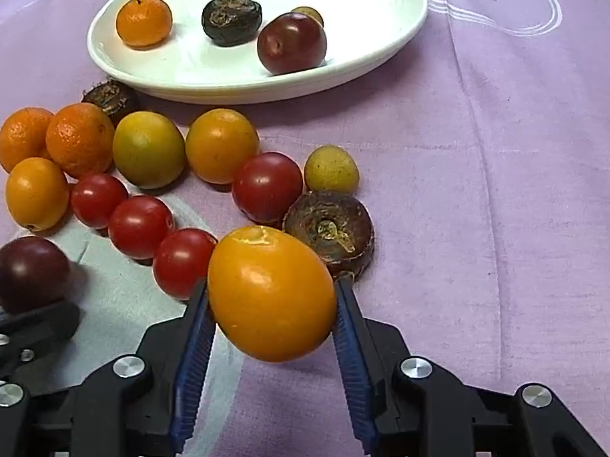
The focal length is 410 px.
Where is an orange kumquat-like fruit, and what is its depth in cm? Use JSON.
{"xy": [272, 294], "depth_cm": 9.8}
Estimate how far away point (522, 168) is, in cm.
19.2
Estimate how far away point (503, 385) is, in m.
0.128
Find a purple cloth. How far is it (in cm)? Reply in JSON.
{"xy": [539, 166], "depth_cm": 19.0}
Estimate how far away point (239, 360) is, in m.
0.152
